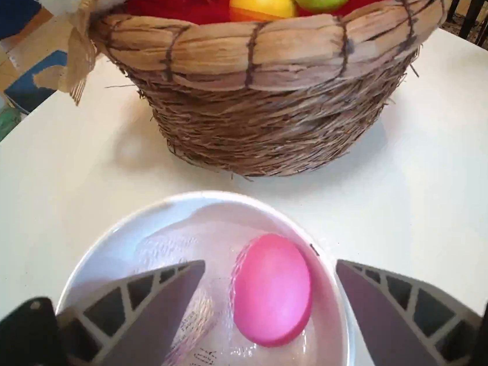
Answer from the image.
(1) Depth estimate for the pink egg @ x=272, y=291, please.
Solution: The pink egg @ x=272, y=291 sits about 123mm away.
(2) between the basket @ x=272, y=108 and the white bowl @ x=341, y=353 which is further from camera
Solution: That's the basket.
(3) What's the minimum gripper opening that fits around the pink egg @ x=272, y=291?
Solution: I'd put it at 37mm.
